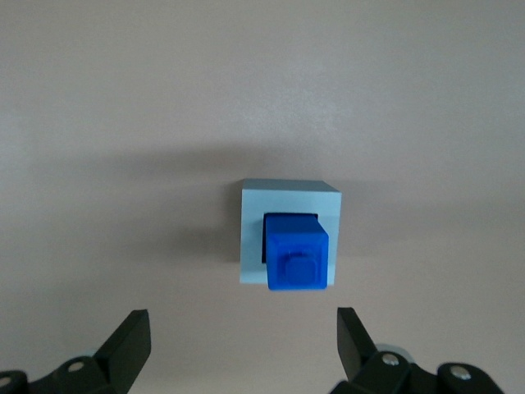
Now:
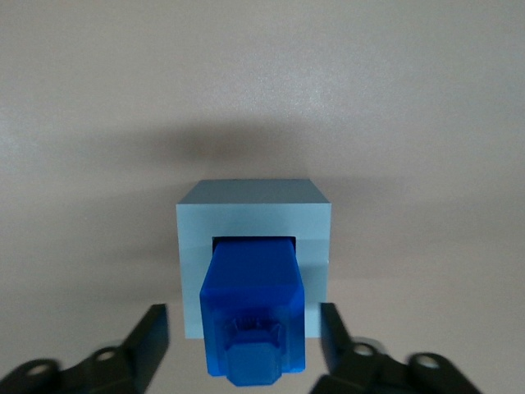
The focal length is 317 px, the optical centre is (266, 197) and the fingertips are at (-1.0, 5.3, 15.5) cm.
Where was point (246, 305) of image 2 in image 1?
[296, 243]
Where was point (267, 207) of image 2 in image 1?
[300, 193]
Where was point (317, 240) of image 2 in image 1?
[331, 216]
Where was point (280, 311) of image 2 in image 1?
[315, 249]
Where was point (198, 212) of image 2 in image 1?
[256, 195]
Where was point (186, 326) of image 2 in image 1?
[242, 274]
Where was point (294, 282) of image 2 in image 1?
[324, 233]
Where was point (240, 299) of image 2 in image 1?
[293, 240]
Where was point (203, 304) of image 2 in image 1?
[271, 243]
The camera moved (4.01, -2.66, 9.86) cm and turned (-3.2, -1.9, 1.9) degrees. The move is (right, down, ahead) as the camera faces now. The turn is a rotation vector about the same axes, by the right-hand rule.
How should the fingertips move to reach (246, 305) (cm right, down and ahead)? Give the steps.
Match in image 1: (296, 243)
Lens distortion: small
Corrected for the turn = (296, 243) rotated by (3.2, 1.9, -1.9) degrees = (308, 224)
Parallax in y = 224 - 305 = -81 px
Pixels from centre = 224 - 197 = 27 px
Depth = (focal length × move down - pixels from centre × move ahead) / parallax = (317 × (-2.66) - 27 × 9.86) / (-81) = (-843.22 - 266.22) / (-81) = -1109.44 / (-81) = 13.7 cm
Right of the camera = (x - centre x) × depth / focal length = (246 - 266) × 13.7 / 317 = -0.9 cm
Down from the camera = (y - centre y) × depth / focal length = (305 - 197) × 13.7 / 317 = 4.7 cm
Offset = (right, down, depth) - fingertips = (-0.9, 4.7, 13.7) - (-1.0, 5.3, 15.5) = (0.1, -0.6, -1.8) cm
Between the fingers? yes
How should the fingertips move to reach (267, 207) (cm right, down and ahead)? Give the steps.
Match in image 1: (300, 193)
Lens distortion: small
Corrected for the turn = (300, 193) rotated by (3.2, 1.9, -1.9) degrees = (310, 174)
Parallax in x = 310 - 267 = 43 px
Pixels from centre = 310 - 266 = 44 px
Depth = (focal length × move right - pixels from centre × move ahead) / parallax = (317 × 4.01 - 44 × 9.86) / 43 = (1271.17 - 433.84) / 43 = 837.33 / 43 = 19.5 cm
Right of the camera = (x - centre x) × depth / focal length = (267 - 266) × 19.5 / 317 = 0.1 cm
Down from the camera = (y - centre y) × depth / focal length = (207 - 197) × 19.5 / 317 = 0.6 cm
Offset = (right, down, depth) - fingertips = (0.1, 0.6, 19.5) - (-1.0, 5.3, 15.5) = (1.1, -4.7, 4.0) cm
Between the fingers? no
